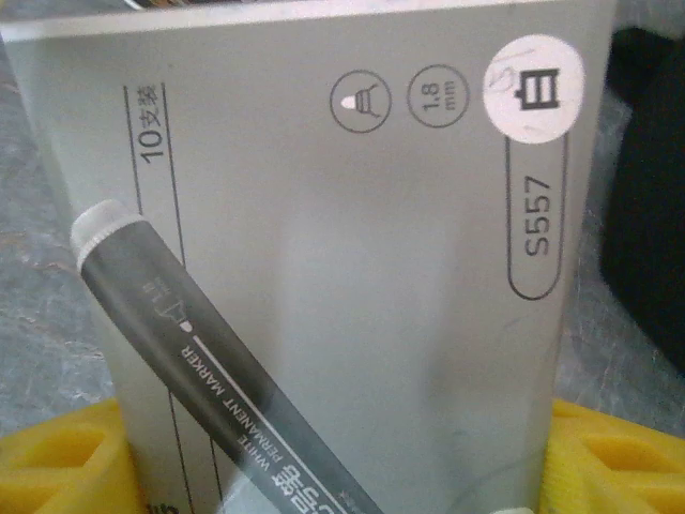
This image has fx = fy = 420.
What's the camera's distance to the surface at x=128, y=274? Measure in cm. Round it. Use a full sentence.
The surface at x=128, y=274 appears at a camera distance of 6cm.
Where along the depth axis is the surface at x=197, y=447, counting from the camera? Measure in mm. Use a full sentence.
The distance between the lens and the surface at x=197, y=447 is 68mm.
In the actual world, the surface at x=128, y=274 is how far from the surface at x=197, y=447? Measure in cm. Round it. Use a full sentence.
The estimated distance from the surface at x=197, y=447 to the surface at x=128, y=274 is 3cm.
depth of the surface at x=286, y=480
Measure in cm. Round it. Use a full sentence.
Measured from the camera, the surface at x=286, y=480 is 7cm away.
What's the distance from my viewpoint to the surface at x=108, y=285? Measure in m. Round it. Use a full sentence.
The distance from the camera to the surface at x=108, y=285 is 0.06m.
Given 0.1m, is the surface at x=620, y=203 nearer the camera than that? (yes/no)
No.
